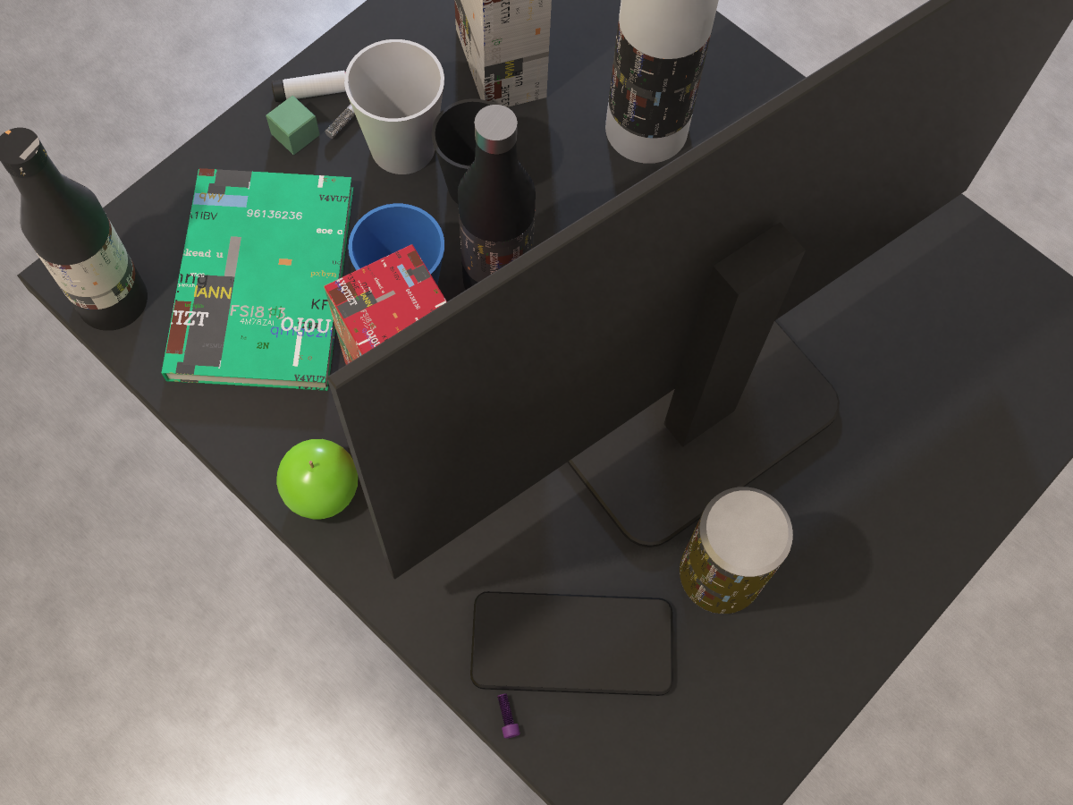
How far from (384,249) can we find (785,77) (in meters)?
0.420

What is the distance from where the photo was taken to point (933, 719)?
1.851 metres

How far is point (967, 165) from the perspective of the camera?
1.000 meters

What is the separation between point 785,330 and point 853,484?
0.146 m

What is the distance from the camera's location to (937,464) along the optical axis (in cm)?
105.4

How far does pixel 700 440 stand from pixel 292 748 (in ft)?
3.331

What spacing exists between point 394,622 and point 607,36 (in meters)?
0.589

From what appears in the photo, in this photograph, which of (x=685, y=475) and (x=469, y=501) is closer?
(x=469, y=501)

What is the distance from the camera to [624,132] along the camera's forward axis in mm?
1130

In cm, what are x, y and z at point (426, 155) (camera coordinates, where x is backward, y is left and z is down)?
(-113.2, 9.8, -21.9)

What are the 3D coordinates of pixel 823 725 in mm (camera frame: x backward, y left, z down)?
(-971, -218, 245)

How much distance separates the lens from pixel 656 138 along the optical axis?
1.123m

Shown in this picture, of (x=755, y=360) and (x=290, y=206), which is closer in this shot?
(x=755, y=360)

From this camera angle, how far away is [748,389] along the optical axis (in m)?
1.065

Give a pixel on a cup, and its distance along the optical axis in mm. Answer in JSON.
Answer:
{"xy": [396, 94], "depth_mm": 1137}

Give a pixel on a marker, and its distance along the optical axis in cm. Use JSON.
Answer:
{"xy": [308, 86], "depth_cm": 116.2}

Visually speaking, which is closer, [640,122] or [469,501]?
[469,501]

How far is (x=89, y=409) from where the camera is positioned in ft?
6.575

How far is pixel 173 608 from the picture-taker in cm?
188.7
